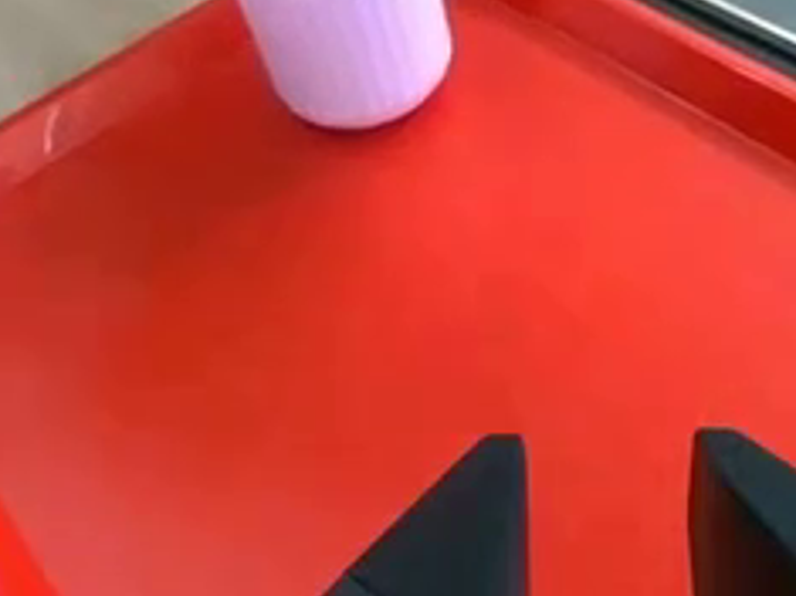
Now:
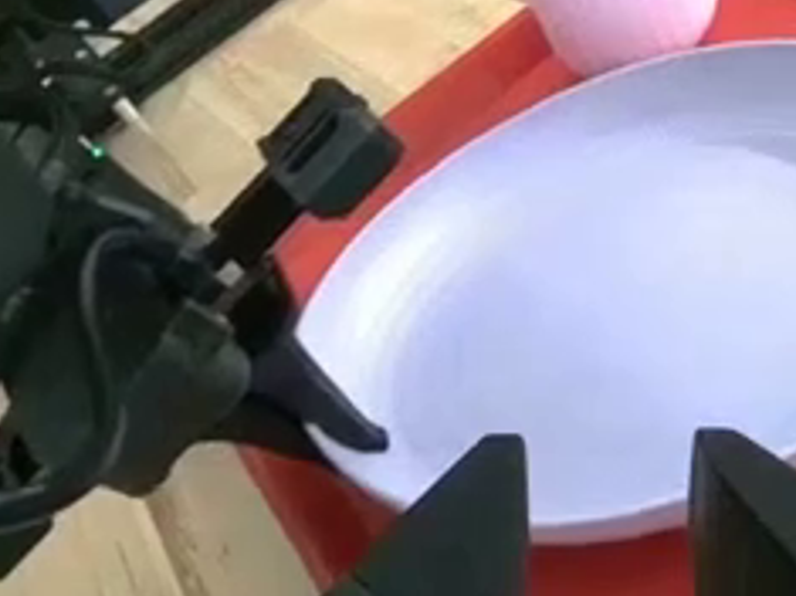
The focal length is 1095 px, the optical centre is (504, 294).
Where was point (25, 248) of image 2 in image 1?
moved
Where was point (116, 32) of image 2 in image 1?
out of view
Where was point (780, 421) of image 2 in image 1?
hidden
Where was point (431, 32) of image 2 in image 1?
out of view
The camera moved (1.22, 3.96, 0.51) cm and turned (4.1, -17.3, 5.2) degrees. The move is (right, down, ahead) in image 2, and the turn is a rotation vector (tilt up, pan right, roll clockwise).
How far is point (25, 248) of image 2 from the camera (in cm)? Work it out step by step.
In image 1: it moved, so can't triangulate
Depth ~ 22.7 cm
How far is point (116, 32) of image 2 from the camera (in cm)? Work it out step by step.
In image 1: out of view, so can't triangulate
Depth ~ 82.4 cm
